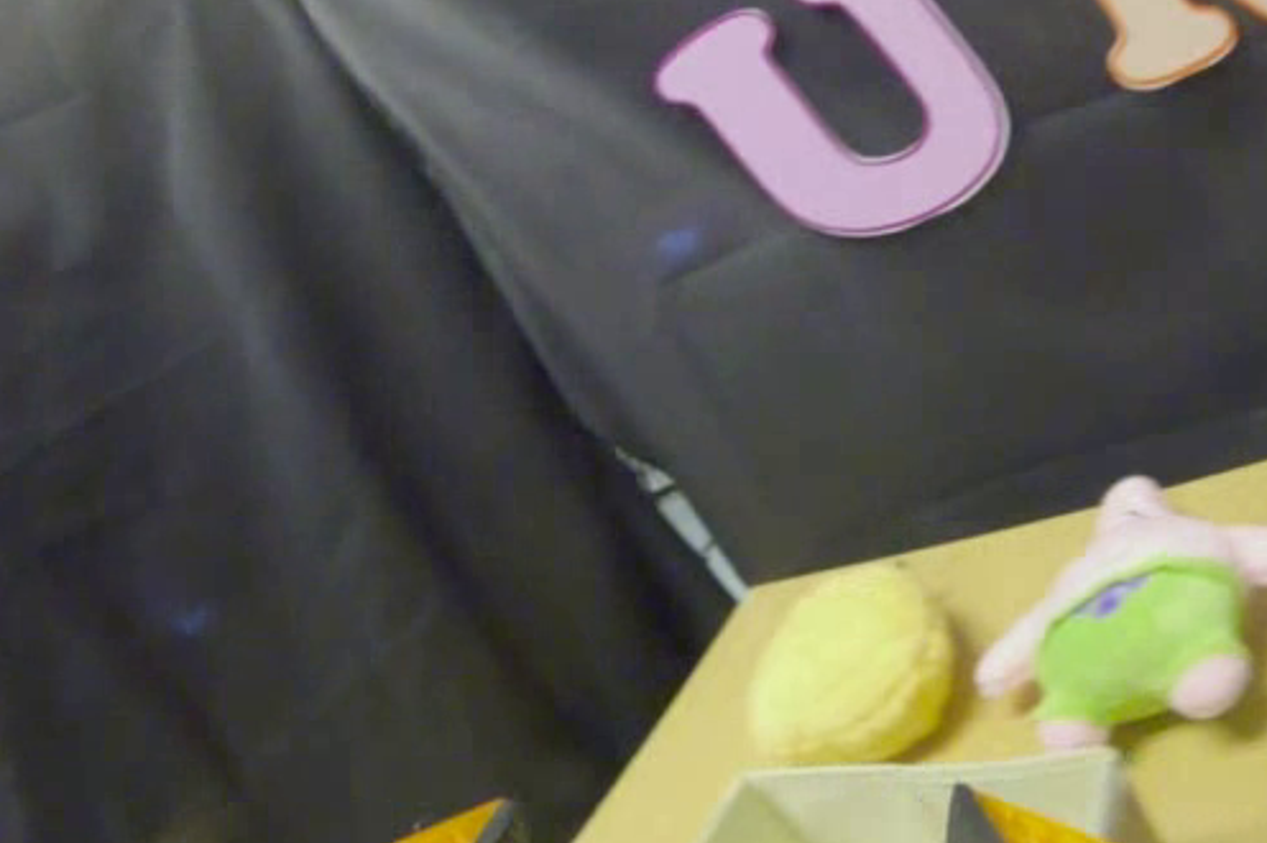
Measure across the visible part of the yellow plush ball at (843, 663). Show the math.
Real size: about 14.6 cm
Edge pixels: (754, 667), (958, 659)
Size in the image = sqrt((958 - 754)^2 + (667 - 659)^2) = 204 px
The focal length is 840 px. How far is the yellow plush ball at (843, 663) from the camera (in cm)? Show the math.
Distance from the camera = focal length * real size / size in the image = 840 * 14.6 / 204 = 60.1 cm
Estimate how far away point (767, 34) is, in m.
0.71
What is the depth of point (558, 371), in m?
1.04
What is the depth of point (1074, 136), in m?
0.65
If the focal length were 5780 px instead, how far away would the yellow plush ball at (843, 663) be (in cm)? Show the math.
Distance from the camera = focal length * real size / size in the image = 5780 * 14.6 / 204 = 413.7 cm
